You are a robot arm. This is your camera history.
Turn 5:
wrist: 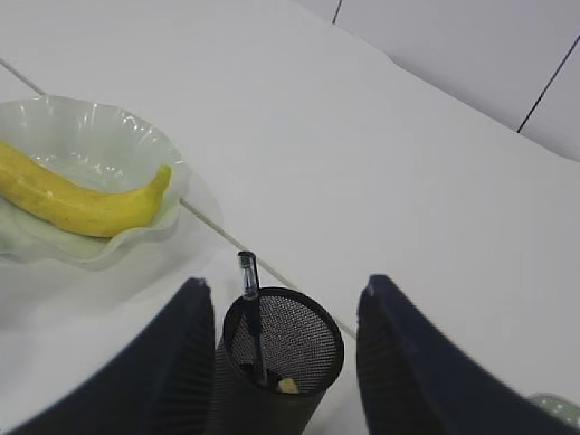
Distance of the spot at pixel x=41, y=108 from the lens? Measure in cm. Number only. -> 55.6
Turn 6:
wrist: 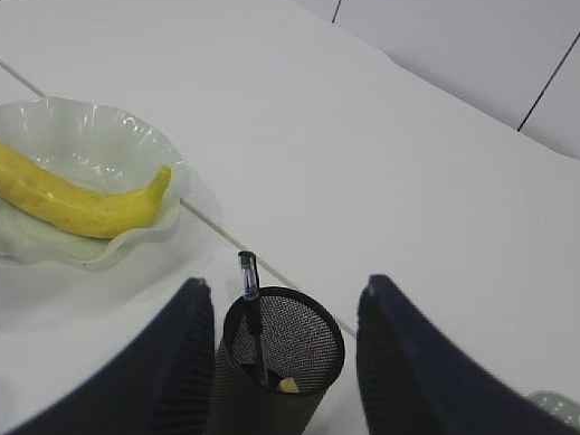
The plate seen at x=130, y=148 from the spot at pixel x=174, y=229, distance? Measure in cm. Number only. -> 10.2
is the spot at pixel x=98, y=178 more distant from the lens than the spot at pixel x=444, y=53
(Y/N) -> N
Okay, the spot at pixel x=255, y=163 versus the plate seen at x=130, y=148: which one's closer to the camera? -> plate seen at x=130, y=148
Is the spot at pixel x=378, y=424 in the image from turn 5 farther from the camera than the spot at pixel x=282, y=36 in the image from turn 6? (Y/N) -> N
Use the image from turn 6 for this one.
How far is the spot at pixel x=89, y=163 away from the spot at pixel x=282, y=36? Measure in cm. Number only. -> 50.9
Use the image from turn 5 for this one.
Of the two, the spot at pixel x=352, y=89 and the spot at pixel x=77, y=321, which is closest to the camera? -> spot at pixel x=77, y=321
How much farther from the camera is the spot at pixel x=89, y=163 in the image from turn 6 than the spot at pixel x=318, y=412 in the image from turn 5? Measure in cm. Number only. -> 12.3
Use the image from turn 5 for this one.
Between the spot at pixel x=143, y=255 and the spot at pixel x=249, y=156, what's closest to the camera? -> spot at pixel x=143, y=255
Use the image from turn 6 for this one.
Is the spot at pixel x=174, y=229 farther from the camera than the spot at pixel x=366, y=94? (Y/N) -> N
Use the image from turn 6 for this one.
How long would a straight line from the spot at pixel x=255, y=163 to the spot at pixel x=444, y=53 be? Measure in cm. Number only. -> 48.5
